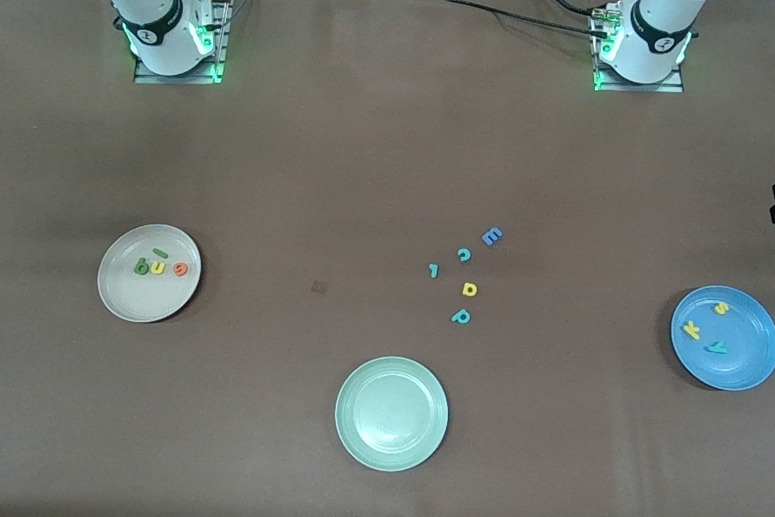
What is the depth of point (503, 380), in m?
1.05
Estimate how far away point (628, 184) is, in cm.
117.7
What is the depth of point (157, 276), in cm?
110.9
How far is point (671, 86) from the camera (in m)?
1.26
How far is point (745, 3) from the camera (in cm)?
134.2
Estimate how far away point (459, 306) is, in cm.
109.3
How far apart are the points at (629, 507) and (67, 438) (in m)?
1.00
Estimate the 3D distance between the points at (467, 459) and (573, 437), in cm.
19.6
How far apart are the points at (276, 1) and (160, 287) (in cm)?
72.9
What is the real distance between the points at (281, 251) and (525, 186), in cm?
52.1
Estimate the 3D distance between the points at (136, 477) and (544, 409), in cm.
73.4
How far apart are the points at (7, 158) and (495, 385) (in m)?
1.12
